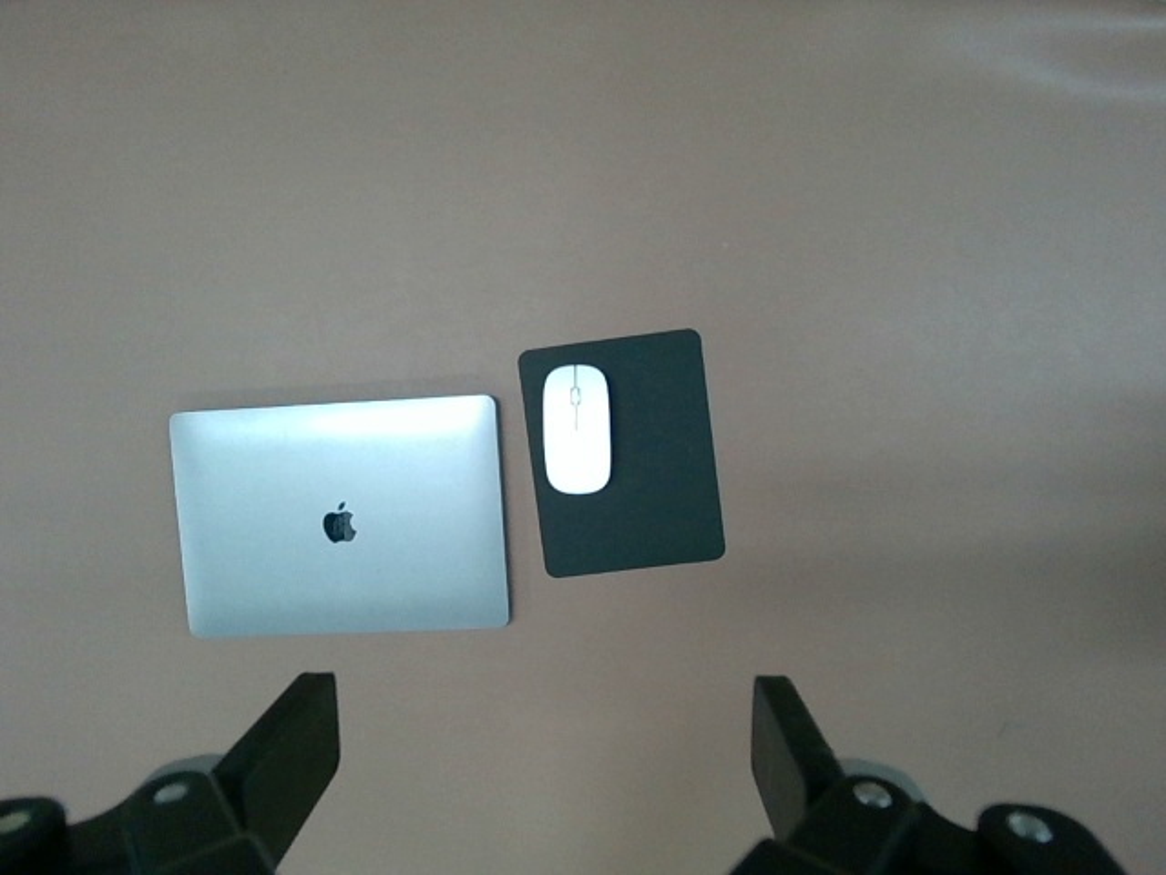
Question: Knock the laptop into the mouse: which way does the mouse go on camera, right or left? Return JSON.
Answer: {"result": "right"}

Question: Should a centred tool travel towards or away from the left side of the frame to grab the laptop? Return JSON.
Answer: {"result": "towards"}

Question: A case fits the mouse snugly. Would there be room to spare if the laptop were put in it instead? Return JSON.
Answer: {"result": "no"}

